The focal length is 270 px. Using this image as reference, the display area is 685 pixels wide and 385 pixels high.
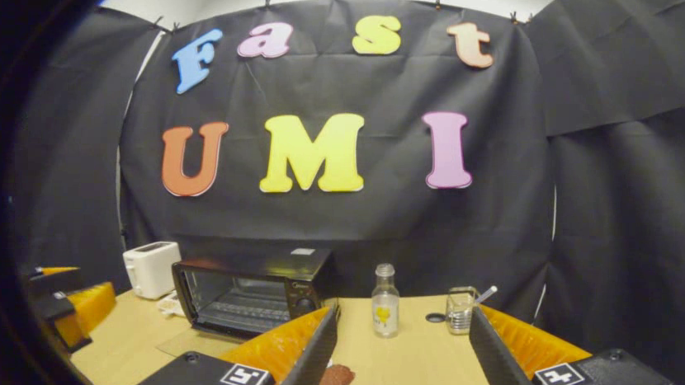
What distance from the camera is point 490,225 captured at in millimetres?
876

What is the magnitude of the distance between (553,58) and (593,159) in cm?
56.9

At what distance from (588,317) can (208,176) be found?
152.5 centimetres

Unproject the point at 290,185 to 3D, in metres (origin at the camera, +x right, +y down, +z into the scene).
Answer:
(-0.192, -0.032, 0.954)

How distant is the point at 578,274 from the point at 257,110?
1400 millimetres

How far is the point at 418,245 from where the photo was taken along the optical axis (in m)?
0.90

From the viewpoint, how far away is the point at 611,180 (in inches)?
19.77

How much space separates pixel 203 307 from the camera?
1.797 feet

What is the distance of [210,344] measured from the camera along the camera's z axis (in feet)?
1.54

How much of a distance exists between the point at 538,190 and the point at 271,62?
1265 millimetres

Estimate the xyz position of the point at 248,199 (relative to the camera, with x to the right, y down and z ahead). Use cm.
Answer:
(-35.5, 2.7, 95.4)

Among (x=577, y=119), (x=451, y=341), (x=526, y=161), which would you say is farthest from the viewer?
(x=526, y=161)

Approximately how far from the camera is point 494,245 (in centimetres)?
86.7

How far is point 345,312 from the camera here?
679mm

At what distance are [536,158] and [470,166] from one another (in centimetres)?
30.0

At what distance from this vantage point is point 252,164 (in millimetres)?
961

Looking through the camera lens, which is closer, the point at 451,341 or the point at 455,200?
the point at 451,341

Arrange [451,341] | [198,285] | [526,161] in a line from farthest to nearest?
1. [526,161]
2. [198,285]
3. [451,341]

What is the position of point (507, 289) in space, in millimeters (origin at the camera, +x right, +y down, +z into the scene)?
(649, 449, 850)

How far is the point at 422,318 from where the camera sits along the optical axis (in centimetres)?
60.3

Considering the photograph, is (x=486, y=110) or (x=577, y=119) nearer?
(x=577, y=119)

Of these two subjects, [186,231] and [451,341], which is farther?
[186,231]

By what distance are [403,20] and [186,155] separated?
1.17 m
